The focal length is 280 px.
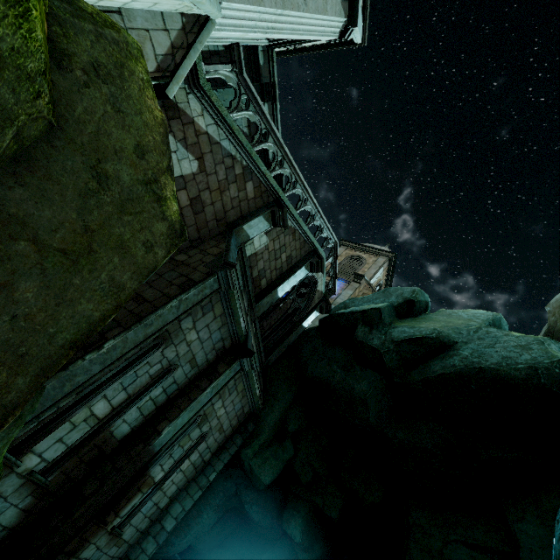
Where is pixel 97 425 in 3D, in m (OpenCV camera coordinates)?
(-3.83, 3.06, 5.88)

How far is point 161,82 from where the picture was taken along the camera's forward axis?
508 centimetres

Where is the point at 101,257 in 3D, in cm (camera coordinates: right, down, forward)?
(-116, -15, 183)

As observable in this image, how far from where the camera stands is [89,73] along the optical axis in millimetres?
1762

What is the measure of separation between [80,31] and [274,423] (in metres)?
11.7

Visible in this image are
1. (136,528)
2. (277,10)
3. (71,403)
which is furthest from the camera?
(136,528)

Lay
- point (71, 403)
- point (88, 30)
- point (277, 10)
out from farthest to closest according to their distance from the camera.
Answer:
point (277, 10) → point (71, 403) → point (88, 30)

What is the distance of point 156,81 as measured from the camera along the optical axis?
4992mm

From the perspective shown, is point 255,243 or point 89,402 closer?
point 89,402

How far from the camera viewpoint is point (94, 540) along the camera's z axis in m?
6.79

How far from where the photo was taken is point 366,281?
891 inches

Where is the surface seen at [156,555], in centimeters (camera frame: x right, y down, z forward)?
(-411, 914, 930)

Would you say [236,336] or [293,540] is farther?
[293,540]

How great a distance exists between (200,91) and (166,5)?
185 cm

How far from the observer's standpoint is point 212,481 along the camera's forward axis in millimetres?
10367

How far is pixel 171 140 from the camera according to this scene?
6.27m

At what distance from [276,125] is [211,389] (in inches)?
412

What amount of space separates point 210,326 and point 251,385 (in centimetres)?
353

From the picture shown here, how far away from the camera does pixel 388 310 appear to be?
1028 cm

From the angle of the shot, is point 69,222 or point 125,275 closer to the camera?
point 69,222

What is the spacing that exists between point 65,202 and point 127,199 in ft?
1.52

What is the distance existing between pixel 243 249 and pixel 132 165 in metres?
6.52

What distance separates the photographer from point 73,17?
1.71 meters
